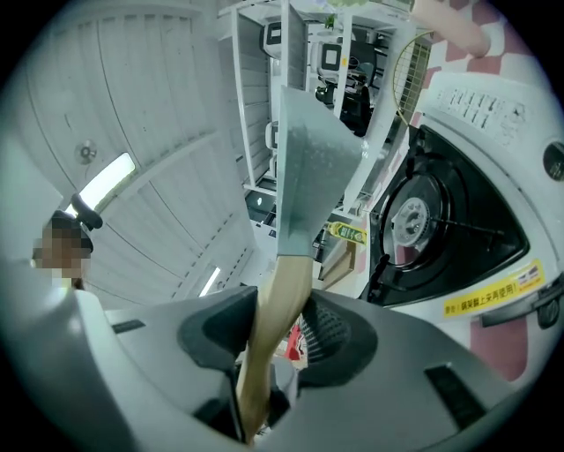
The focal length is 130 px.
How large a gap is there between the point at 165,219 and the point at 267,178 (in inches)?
244.21

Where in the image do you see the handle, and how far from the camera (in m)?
(277,317), 0.075 m

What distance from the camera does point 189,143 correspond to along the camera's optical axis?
57.02 inches

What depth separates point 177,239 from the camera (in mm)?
1937

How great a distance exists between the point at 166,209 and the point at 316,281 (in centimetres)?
414.2

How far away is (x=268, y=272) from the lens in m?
4.260

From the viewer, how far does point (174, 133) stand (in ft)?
4.232

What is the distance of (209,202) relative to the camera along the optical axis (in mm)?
2434

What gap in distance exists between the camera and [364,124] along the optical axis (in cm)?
120.6

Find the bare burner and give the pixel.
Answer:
[414, 221]

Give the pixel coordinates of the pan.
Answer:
[308, 176]

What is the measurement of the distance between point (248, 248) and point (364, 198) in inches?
162.61

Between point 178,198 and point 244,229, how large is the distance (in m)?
2.404

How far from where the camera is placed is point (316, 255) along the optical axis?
181.11 inches

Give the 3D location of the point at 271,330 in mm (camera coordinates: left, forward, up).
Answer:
(6, 74, -69)

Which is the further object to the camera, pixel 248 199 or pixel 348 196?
pixel 248 199

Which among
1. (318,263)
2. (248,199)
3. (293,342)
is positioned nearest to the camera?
(293,342)

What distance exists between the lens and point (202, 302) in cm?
6.5

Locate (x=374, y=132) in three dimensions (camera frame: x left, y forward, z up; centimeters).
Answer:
(-87.1, 94.8, 85.5)

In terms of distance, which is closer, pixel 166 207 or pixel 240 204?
pixel 166 207
